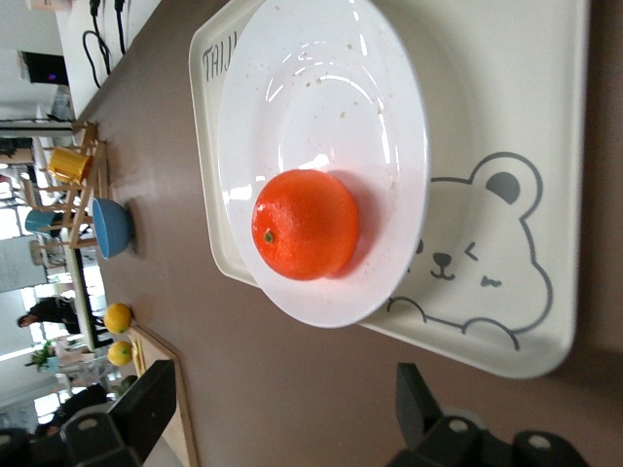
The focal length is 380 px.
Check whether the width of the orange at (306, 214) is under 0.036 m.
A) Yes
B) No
B)
